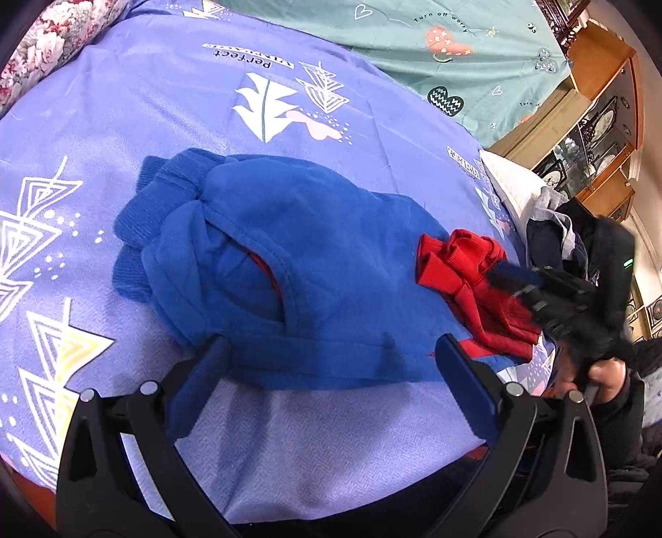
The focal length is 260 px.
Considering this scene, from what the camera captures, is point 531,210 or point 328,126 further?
point 531,210

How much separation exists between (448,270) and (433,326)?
62 millimetres

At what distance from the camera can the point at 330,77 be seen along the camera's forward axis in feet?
1.362

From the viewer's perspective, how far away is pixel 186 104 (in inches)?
8.56

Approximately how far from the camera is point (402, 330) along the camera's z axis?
0.176 m

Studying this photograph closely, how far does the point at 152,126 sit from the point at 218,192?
156 millimetres

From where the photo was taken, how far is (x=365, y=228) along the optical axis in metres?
0.219

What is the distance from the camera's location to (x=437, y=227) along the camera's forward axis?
0.922 feet

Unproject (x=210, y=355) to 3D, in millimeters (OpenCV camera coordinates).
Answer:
(-47, 36, 88)

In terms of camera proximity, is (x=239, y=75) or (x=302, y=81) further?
(x=302, y=81)

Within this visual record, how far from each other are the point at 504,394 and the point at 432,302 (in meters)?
0.166

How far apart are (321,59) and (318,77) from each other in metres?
0.118

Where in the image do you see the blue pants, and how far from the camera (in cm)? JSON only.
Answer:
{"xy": [289, 265], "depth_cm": 14.8}

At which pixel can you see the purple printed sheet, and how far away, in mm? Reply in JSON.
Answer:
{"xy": [165, 103], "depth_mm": 202}

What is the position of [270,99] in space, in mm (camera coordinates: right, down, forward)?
(-86, -231, 299)

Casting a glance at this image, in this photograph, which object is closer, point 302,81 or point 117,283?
point 117,283

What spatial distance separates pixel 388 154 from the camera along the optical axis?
1.255 feet

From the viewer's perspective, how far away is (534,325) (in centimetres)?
21.3

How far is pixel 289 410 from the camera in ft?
0.380
